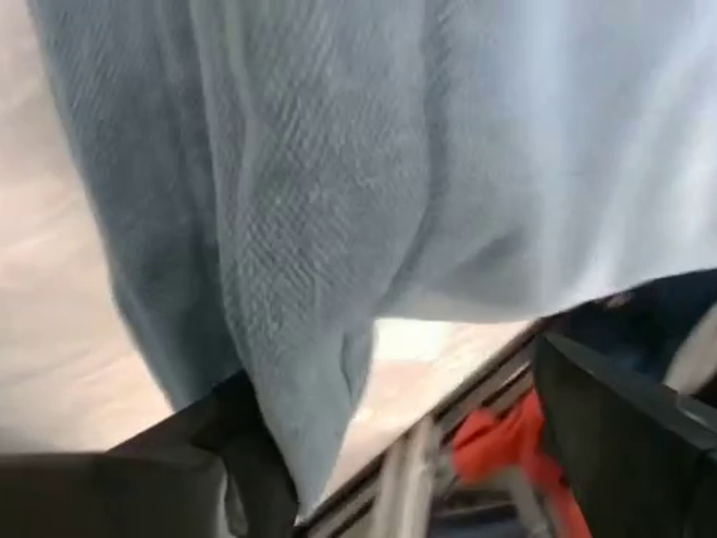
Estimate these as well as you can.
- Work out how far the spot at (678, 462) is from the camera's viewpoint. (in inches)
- Around 2.3 in.
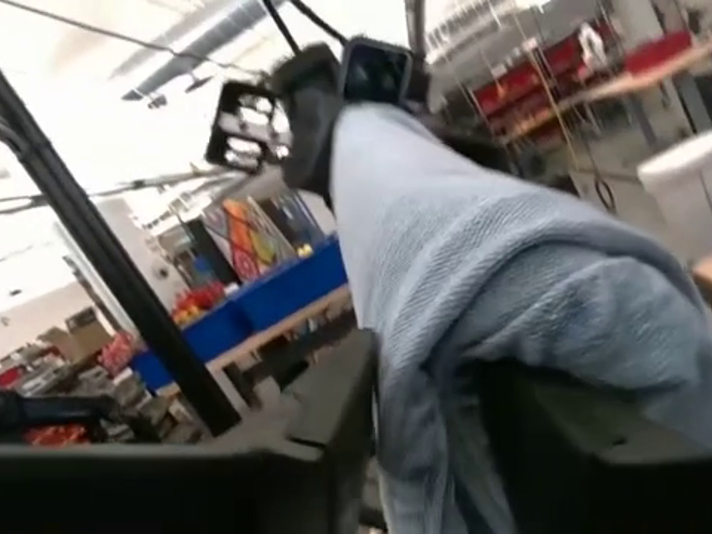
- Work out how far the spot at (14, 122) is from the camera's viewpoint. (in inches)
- Around 23.1 in.
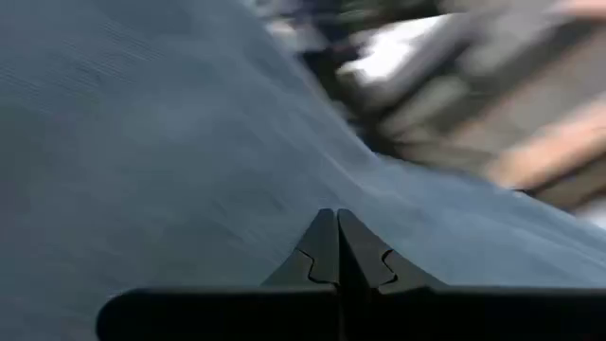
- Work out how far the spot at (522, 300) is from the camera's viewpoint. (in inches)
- Around 1.3 in.
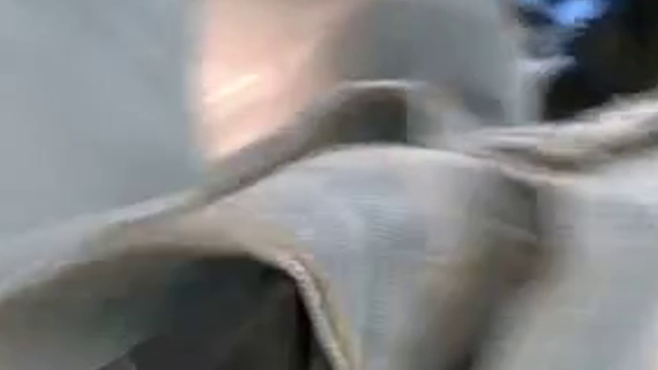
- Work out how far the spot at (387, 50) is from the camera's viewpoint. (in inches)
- Around 20.8 in.
